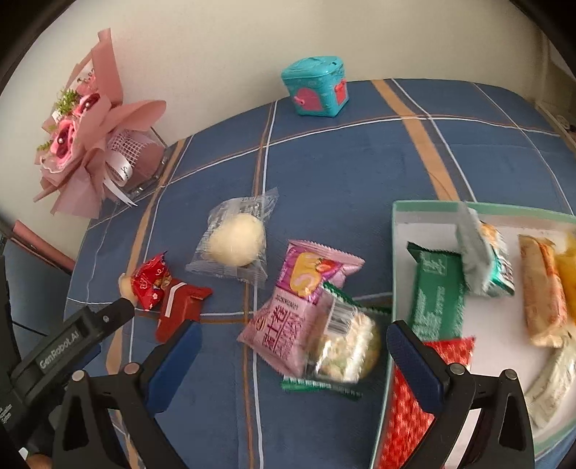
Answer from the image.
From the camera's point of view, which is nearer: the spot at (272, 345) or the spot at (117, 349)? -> the spot at (272, 345)
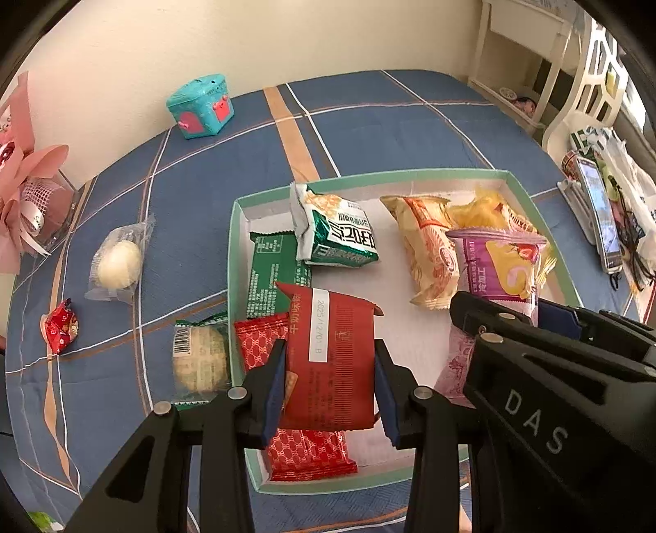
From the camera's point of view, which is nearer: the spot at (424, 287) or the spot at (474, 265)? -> the spot at (474, 265)
